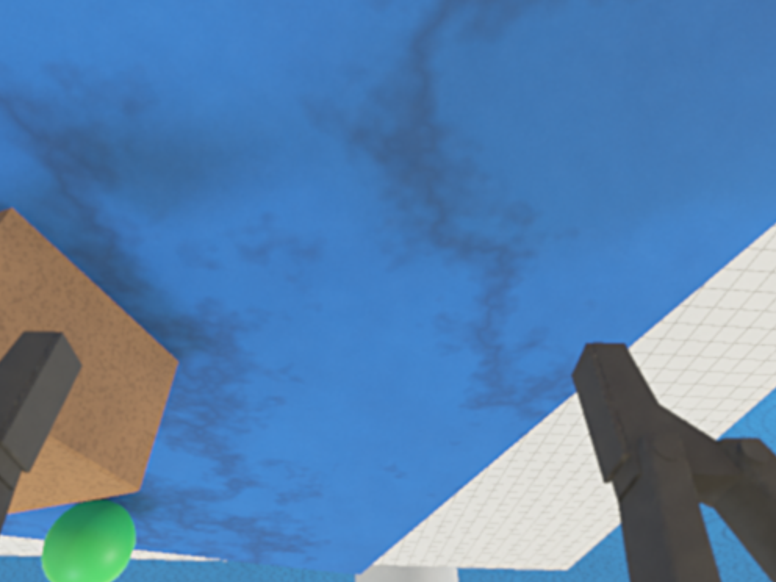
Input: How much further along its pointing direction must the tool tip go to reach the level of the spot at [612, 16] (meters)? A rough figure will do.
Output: around 0.04 m
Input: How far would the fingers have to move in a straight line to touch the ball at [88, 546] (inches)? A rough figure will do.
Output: around 8 in
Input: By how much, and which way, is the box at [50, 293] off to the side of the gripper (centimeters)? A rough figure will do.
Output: 8 cm to the left
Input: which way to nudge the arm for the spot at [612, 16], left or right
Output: right
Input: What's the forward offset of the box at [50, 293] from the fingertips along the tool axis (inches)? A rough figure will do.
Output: around 1 in
